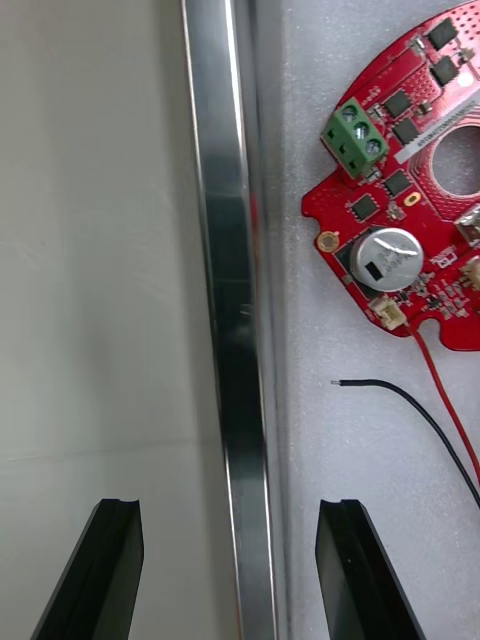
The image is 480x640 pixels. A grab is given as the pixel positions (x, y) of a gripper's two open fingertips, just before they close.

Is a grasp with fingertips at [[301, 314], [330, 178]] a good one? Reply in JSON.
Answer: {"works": false, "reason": "slips"}

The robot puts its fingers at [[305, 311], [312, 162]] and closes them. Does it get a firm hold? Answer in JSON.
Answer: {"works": false, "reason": "misses"}

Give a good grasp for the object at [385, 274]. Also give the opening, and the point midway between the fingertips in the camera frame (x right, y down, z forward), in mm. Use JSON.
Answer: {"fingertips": [[363, 323], [391, 186]], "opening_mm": 38, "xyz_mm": [40, -17, 108]}

